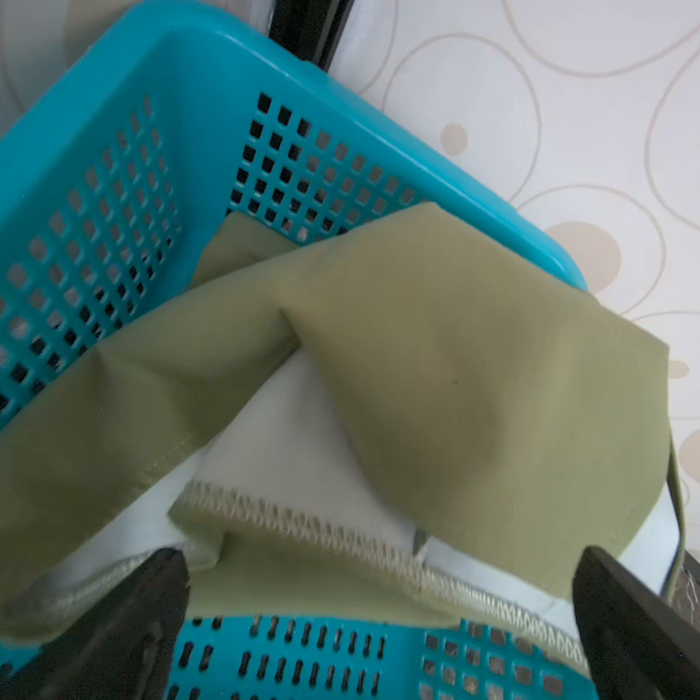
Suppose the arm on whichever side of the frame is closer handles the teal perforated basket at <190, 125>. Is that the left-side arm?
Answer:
Yes.
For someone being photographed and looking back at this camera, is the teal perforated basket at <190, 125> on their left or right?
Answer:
Right.
